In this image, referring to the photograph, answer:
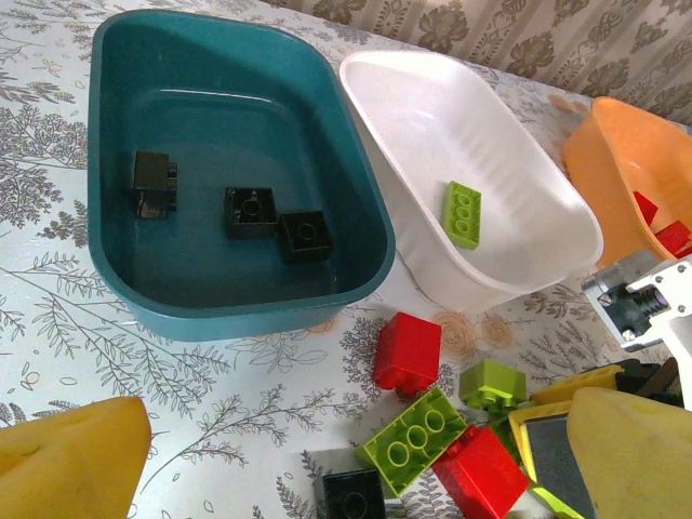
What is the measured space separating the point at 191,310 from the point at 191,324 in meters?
0.014

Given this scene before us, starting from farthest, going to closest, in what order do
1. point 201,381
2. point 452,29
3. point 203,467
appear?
1. point 452,29
2. point 201,381
3. point 203,467

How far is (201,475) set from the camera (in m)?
0.217

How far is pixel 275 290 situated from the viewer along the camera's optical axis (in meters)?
0.284

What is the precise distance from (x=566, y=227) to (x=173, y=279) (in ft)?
1.030

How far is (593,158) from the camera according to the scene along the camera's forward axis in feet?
1.453

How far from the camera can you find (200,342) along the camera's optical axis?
0.253 meters

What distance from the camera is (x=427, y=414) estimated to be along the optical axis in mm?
253

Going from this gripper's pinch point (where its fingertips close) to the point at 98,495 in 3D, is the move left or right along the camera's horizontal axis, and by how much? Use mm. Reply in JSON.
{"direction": "left", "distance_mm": 49}

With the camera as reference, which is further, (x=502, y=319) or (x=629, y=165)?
(x=629, y=165)

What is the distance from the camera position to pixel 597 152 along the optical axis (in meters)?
0.436

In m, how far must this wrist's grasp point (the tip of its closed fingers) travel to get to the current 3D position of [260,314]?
0.118

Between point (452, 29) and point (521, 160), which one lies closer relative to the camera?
point (521, 160)

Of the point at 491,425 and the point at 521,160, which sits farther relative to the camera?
the point at 521,160

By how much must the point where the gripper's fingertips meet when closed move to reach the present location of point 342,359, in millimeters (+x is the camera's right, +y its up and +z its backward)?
(-7, -31, -184)

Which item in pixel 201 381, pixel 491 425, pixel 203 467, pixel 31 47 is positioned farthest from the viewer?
pixel 31 47

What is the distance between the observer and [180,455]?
0.219 metres

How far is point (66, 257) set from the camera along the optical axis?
0.252 metres

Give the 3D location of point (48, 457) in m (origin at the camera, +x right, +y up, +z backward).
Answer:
(-0.048, -0.032, -0.067)

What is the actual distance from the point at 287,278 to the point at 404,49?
37.2 centimetres

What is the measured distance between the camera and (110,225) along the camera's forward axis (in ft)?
0.743

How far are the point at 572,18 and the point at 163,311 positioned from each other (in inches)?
24.10

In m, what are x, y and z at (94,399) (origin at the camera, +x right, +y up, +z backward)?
(-0.134, -0.073, -0.219)

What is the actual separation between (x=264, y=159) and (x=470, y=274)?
0.612ft

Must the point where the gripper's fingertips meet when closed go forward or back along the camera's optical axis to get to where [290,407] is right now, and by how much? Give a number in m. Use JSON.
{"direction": "forward", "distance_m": 0.157}

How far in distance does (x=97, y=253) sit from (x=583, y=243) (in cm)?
34.0

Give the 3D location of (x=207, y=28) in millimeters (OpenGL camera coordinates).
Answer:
(-108, 175, -315)
